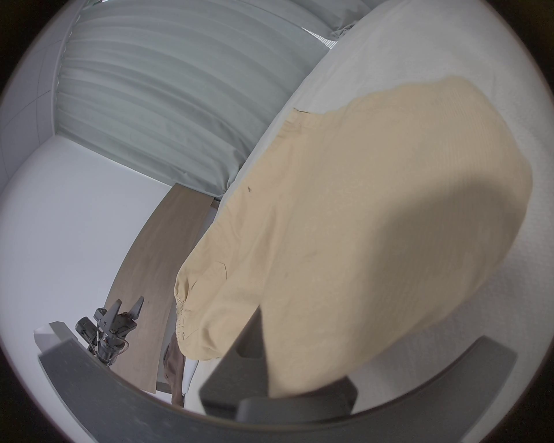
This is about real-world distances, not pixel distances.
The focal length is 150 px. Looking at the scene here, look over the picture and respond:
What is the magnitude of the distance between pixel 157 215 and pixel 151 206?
160 millimetres

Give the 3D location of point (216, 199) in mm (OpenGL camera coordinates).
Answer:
(-561, 212, -1346)

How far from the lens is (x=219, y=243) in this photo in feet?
1.004

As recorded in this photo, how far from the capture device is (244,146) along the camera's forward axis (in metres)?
1.024

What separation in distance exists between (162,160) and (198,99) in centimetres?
60.1

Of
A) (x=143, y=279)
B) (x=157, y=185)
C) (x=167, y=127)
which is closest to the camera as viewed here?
(x=143, y=279)

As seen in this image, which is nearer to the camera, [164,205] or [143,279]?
[143,279]

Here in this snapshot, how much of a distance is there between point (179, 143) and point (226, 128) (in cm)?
39.1

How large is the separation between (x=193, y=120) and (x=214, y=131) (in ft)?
0.580

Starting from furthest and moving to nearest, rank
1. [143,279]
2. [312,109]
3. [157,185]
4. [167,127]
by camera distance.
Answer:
[157,185]
[167,127]
[143,279]
[312,109]

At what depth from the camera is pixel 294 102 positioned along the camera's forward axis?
1.630 ft

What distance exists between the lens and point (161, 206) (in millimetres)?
997

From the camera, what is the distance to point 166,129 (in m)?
0.850

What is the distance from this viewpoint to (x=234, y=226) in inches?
11.46

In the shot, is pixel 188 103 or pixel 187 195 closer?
pixel 188 103

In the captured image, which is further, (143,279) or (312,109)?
(143,279)

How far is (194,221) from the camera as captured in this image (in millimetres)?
1093

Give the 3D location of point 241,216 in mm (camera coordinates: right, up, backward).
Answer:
(-67, 11, -286)

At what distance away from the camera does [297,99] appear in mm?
476

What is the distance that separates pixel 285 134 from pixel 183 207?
1156 millimetres

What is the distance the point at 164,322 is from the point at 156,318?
0.053 m

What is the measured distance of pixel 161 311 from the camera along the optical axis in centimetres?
64.1

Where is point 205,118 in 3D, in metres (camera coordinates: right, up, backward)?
(-0.500, 0.732, -0.860)
